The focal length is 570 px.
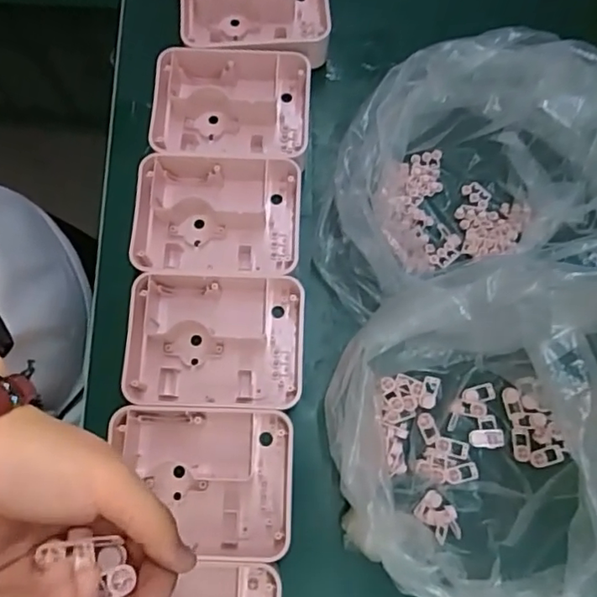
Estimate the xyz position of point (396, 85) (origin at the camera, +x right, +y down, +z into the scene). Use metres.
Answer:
(0.076, -0.166, 0.441)

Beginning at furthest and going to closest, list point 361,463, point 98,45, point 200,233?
point 98,45 > point 200,233 > point 361,463

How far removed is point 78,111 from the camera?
4.035 feet

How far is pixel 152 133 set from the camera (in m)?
0.456

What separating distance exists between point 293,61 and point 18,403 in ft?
1.210

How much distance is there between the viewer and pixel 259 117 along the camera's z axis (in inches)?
19.13

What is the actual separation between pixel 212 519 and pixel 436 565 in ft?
0.510

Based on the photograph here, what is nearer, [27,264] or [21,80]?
[27,264]

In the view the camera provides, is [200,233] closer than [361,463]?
No

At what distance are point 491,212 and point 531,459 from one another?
19.8 cm

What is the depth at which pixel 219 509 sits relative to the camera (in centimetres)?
40.8

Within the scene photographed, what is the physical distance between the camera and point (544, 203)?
0.442 metres

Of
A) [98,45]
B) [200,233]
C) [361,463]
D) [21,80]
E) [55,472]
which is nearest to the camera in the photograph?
[55,472]

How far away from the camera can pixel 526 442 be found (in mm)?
426

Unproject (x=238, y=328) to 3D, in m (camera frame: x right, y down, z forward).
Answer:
(-0.049, 0.024, 0.454)

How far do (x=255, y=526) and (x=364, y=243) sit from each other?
22.0cm

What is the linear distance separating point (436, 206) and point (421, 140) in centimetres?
5.6

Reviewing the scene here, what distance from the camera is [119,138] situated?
20.46 inches

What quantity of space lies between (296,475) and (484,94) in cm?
33.1

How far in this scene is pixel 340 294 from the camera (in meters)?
0.453

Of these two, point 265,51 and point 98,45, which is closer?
point 265,51

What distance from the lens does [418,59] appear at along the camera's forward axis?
426mm

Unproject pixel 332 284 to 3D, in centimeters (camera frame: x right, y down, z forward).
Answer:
(2.7, -1.2, 45.5)
